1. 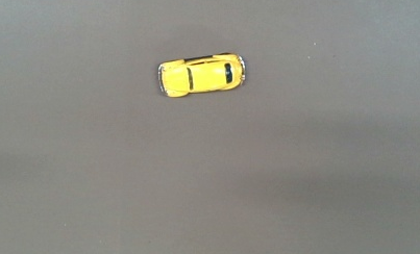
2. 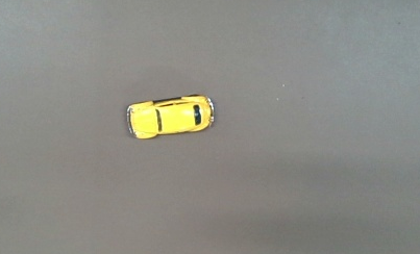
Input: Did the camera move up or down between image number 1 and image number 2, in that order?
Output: Up
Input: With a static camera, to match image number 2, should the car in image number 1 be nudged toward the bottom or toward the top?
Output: Toward the bottom
